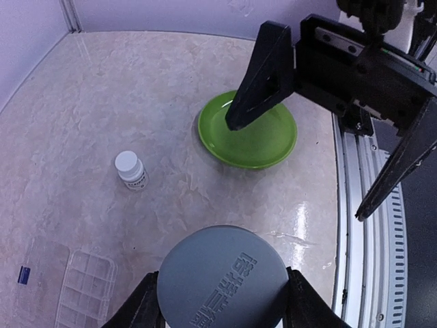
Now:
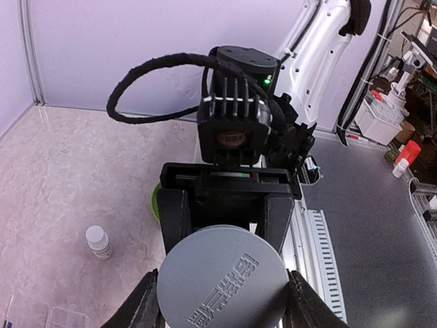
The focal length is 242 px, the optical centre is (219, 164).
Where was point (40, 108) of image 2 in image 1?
[76, 35]
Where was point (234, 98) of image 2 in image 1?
moved
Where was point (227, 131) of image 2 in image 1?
moved
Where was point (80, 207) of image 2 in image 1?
[114, 132]
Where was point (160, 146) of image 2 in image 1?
[211, 63]
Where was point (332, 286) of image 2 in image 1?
[398, 246]
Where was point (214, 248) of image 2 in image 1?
moved
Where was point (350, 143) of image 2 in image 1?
hidden
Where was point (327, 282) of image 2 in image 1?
[394, 240]
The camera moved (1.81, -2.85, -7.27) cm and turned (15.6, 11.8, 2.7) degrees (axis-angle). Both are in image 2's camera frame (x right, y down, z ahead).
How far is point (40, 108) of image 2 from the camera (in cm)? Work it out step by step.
Match in image 1: (76, 35)
Lens distortion: too large to triangulate
Estimated depth ~ 58.9 cm
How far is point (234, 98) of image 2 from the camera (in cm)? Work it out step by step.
Match in image 1: it moved, so can't triangulate
Estimated depth ~ 10.8 cm
